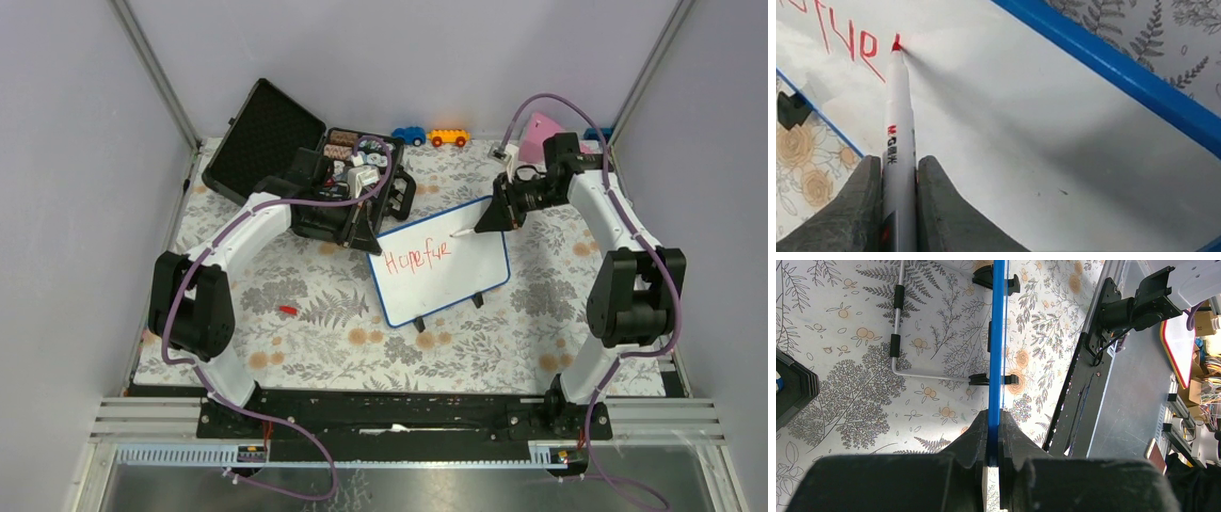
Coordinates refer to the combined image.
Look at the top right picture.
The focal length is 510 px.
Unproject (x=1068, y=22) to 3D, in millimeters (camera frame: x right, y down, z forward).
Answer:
(16, -24, 123)

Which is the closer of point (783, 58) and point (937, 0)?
point (937, 0)

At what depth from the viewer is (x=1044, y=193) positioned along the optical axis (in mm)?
182

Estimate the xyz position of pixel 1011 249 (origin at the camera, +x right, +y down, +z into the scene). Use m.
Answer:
(0.002, 0.020, 0.084)

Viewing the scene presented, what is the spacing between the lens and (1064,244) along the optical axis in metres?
0.20

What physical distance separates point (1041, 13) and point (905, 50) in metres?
0.08

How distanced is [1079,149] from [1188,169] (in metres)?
0.03

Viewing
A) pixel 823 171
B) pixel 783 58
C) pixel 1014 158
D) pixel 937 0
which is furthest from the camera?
pixel 823 171

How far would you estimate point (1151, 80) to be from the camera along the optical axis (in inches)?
4.59

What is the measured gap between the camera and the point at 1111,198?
153mm

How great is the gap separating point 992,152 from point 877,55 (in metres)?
0.06

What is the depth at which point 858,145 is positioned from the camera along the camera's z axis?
0.32 meters

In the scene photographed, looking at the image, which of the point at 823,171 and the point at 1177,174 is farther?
the point at 823,171

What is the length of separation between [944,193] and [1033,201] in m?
0.09

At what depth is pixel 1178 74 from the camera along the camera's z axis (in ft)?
0.96

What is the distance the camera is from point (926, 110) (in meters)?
0.21

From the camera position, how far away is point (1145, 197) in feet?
0.47

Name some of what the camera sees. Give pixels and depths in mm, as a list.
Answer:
- white marker (896, 106): 154 mm
